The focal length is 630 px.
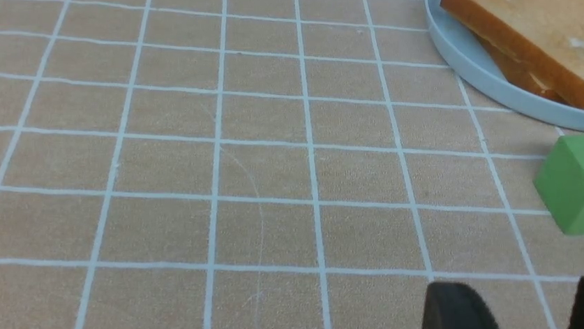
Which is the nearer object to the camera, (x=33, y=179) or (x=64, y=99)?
(x=33, y=179)

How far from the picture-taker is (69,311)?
0.244 meters

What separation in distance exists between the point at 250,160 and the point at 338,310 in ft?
0.303

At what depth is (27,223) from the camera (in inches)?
10.68

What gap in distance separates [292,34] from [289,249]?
0.171 m

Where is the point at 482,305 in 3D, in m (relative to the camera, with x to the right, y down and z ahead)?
(0.032, 0.023, 0.106)

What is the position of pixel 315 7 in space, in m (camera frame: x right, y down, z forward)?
(0.016, -0.106, 0.427)

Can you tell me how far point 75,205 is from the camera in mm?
282

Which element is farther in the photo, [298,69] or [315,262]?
[298,69]

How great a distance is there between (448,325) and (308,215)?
19.6 cm

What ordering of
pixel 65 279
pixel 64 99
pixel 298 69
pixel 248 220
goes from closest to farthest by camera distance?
pixel 65 279, pixel 248 220, pixel 64 99, pixel 298 69

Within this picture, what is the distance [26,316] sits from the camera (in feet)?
0.789

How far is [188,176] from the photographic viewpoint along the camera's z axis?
0.993 feet

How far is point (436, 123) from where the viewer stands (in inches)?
14.02

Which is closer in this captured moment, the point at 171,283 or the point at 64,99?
the point at 171,283

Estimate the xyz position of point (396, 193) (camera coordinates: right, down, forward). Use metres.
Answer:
(0.052, 0.014, 0.313)

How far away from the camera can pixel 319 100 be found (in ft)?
1.172

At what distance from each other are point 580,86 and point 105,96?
0.841ft

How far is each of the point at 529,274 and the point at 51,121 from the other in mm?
242

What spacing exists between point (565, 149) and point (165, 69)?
0.215 m

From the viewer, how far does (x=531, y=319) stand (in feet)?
0.886

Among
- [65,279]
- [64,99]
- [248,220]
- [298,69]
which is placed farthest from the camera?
[298,69]

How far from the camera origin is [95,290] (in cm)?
25.2
